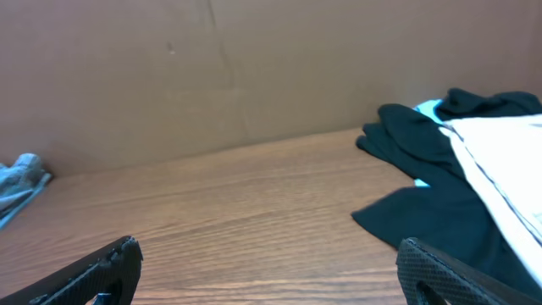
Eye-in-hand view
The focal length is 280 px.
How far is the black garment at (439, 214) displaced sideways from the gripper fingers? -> right 19.8 cm
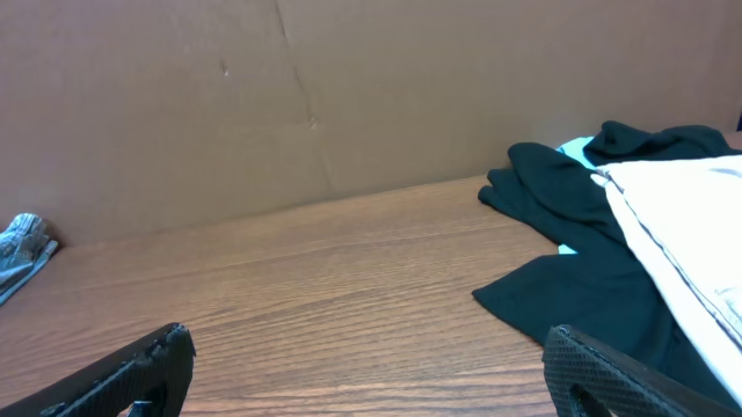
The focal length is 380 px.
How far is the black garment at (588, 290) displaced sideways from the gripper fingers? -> right 19.0 cm
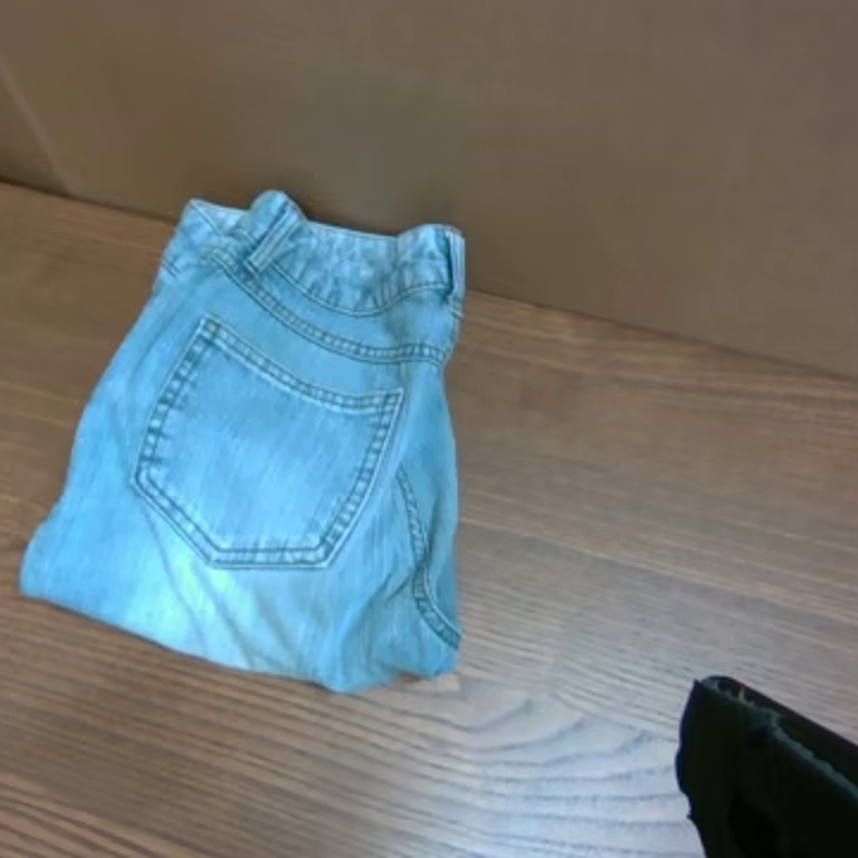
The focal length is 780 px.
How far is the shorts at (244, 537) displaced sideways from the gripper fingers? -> left 3.8 cm
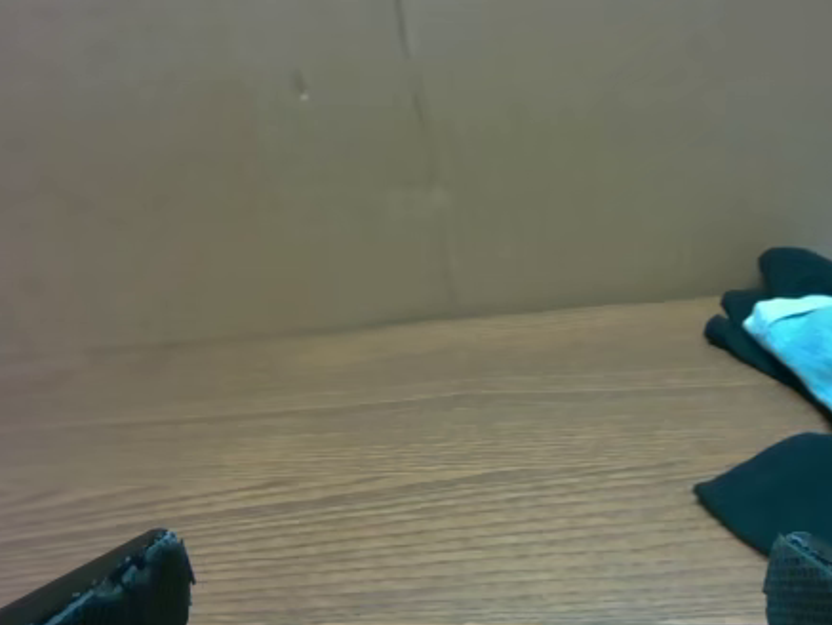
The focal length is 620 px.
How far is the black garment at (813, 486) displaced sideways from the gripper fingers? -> right 18.5 cm
